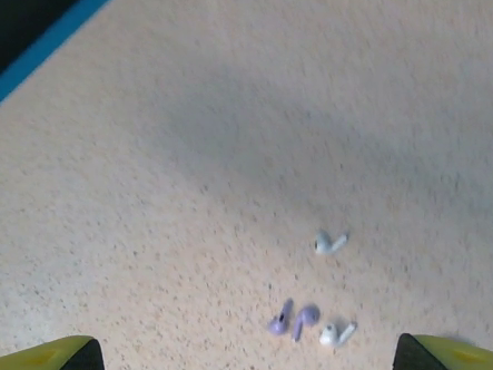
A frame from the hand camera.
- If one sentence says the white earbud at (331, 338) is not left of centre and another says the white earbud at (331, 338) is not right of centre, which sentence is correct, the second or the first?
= the first
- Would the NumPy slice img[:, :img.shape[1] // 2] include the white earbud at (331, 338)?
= no
